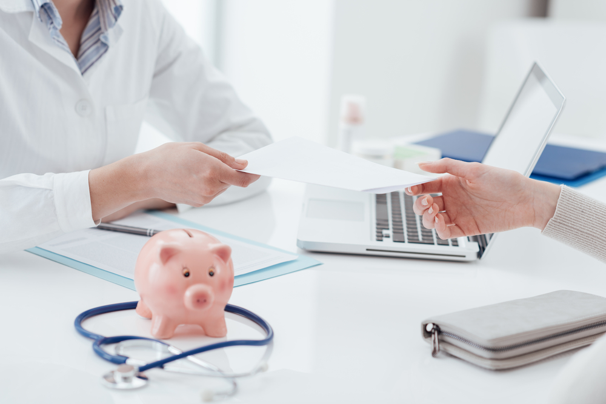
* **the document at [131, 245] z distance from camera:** 952 millimeters
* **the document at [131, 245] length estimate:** 298 millimeters
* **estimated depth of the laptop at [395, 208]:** 1101 millimeters
